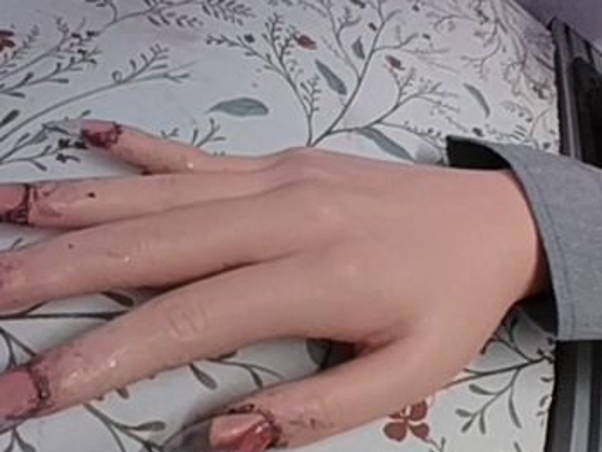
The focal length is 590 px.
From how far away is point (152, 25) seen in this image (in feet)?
0.744

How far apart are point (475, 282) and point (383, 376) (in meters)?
0.044

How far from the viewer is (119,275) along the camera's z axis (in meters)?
0.131

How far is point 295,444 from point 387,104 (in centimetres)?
17.9

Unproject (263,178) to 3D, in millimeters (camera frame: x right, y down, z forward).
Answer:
(-11, -13, 163)

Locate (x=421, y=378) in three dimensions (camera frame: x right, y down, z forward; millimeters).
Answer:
(33, 41, 153)

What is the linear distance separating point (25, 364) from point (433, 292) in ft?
0.350

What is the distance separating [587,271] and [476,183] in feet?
0.165

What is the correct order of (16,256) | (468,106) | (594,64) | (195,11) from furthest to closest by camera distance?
(594,64), (468,106), (195,11), (16,256)

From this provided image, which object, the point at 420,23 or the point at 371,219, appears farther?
the point at 420,23

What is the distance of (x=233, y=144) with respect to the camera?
204 millimetres

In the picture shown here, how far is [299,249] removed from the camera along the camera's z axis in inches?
5.78

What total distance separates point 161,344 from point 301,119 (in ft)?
0.431

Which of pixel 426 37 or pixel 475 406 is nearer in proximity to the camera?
pixel 475 406

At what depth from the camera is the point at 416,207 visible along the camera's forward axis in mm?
173

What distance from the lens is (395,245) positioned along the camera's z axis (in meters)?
0.159

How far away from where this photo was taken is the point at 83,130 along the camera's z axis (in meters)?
0.161

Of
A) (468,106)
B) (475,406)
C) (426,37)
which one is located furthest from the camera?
(426,37)

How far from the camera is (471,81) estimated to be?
1.102 feet

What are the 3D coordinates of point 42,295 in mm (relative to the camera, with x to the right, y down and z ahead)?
(-58, 16, 123)

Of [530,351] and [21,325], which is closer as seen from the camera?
[21,325]

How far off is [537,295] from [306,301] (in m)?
0.102

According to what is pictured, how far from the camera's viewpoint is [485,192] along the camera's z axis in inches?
7.55
